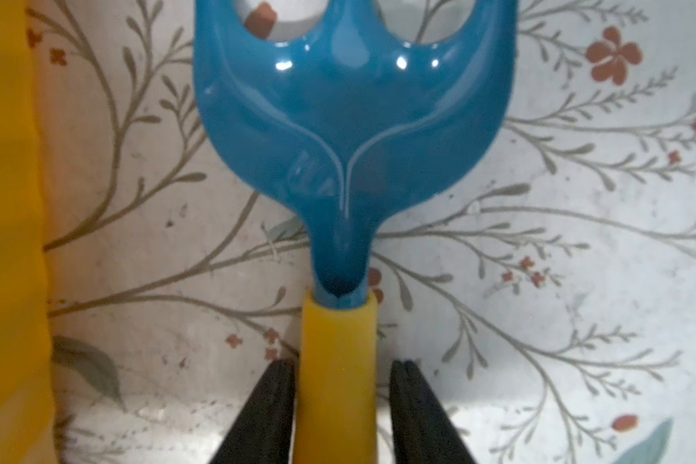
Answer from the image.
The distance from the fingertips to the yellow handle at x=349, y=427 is 1.3 cm.
